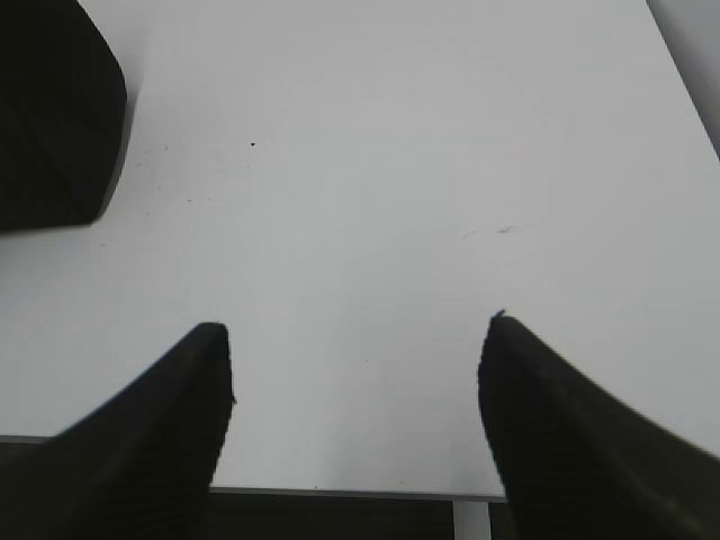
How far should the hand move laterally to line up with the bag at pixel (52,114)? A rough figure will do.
20 centimetres to the left.

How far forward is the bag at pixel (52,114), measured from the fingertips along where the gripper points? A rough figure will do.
~28 centimetres.

